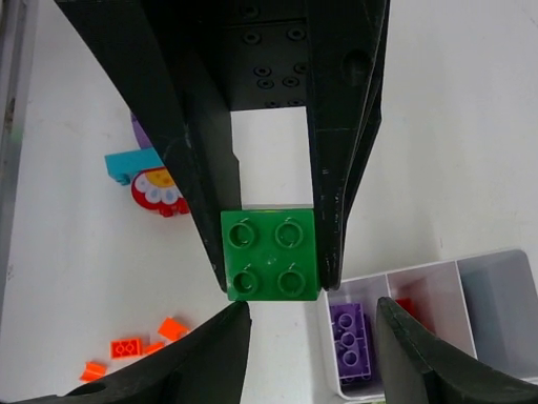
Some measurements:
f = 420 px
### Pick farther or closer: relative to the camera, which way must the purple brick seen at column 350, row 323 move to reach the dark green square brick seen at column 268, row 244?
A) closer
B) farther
A

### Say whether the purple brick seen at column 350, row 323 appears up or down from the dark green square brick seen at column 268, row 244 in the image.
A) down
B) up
A

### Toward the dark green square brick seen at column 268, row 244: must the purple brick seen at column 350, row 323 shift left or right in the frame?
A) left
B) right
A

